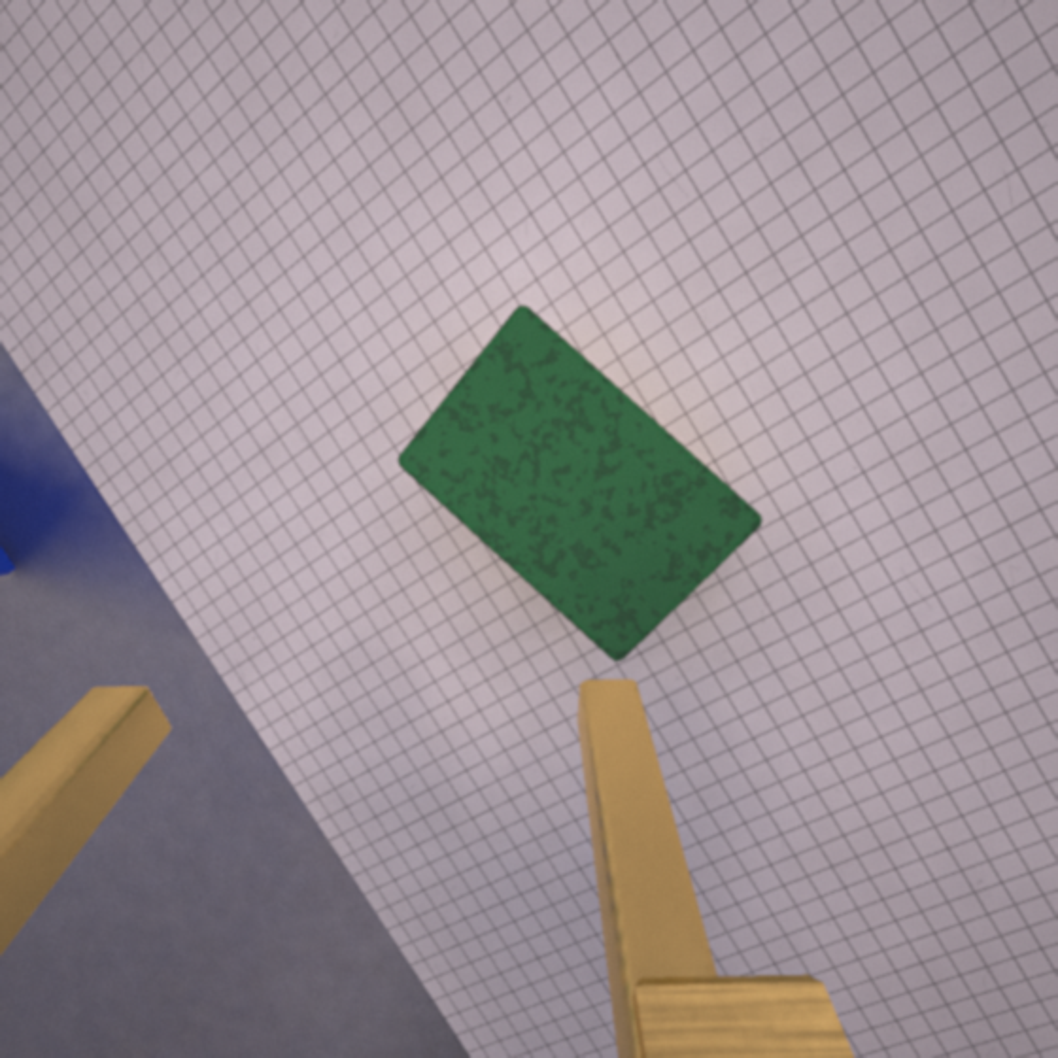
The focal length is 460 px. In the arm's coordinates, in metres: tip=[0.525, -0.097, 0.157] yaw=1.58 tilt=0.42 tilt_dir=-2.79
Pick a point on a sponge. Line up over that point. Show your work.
Sponge: pixel (577, 486)
Where the gripper would land: (472, 597)
Gap right in the image ≈ 0.044 m
Gap up in the image ≈ 0.047 m
Image right, in the arm's axes = (cos(yaw), sin(yaw)) = (cos(1.58), sin(1.58)) = (-0.009, 1.000)
Image up, in the arm's axes = (-sin(yaw), cos(yaw)) = (-1.000, -0.009)
Move = gap right × image right + gap up × image up = 0.044 × (-0.009, 1.000) + 0.047 × (-1.000, -0.009) = (-0.047, 0.044) m
New position = tip + move = (0.525, -0.097) + (-0.047, 0.044) = (0.478, -0.053) m
Distance to move = √((-0.047)² + 0.044²) = 0.064 m
Lined up before moving (within 0.02 m)? 0.064 ≥ 0.02, so no
